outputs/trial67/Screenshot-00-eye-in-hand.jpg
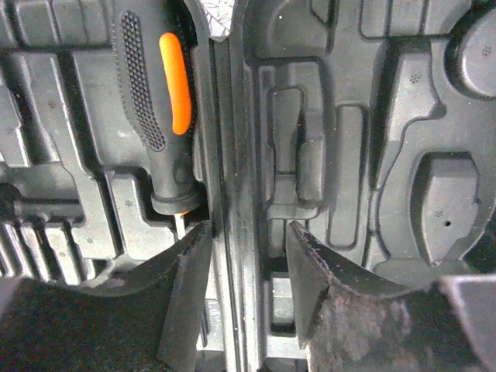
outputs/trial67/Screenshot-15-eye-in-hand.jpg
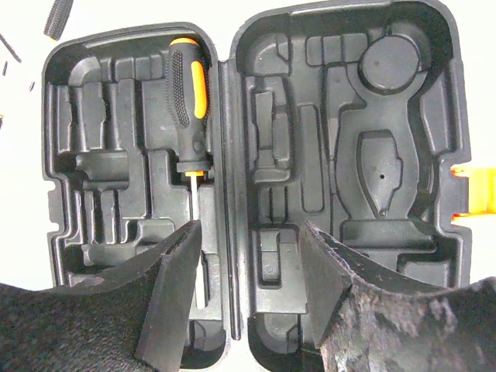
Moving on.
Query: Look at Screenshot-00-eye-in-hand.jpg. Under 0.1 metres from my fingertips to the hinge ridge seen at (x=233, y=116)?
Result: Yes.
